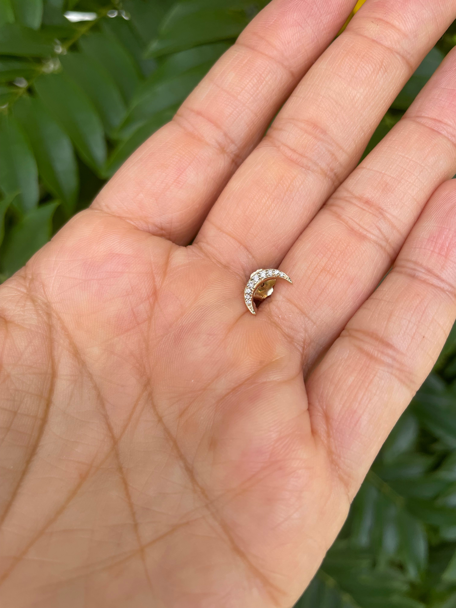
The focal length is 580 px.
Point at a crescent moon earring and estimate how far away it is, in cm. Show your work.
Position in the image: (261, 286)
Edge pixels: (245, 302), (279, 270)
Size in the image = √((279 − 245)² + (302 − 270)²) = 47 px
Real size ≈ 1.1 cm
Distance from the camera = focal length × real size ÷ size in the image = 580 × 1.1 ÷ 47 = 13.6 cm
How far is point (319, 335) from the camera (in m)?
0.129
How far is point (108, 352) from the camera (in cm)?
12.4
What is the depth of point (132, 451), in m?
0.116
